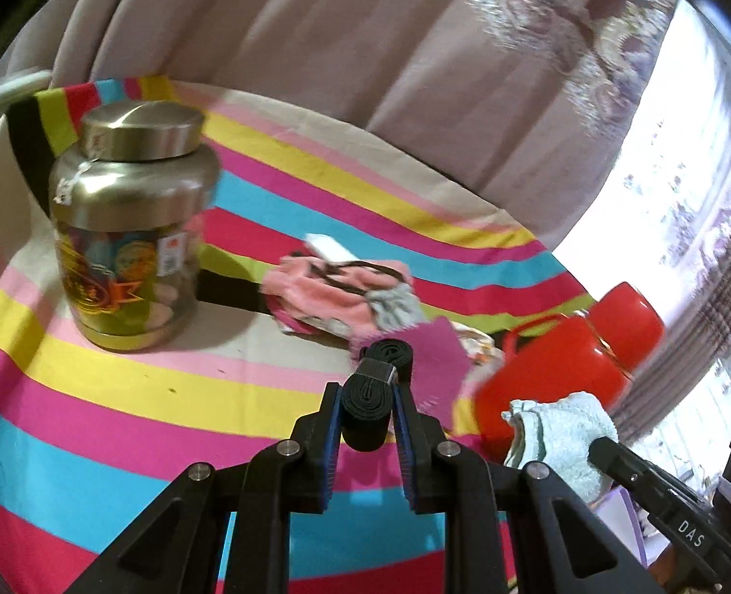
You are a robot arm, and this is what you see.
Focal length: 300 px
The flat magenta felt cloth located at (438, 360) appears at a camera distance of 30.7 centimetres.
The camera is separated from the folded black elastic strap located at (368, 409) by 10.6 centimetres.
Between the gold label located at (129, 230) and pixel (498, 384), the object deeper in the scene is pixel (498, 384).
Between pixel (221, 210) and pixel (258, 353), the one closer to the camera is pixel (258, 353).
The camera sees pixel (569, 494) at a depth of 5.0 centimetres.
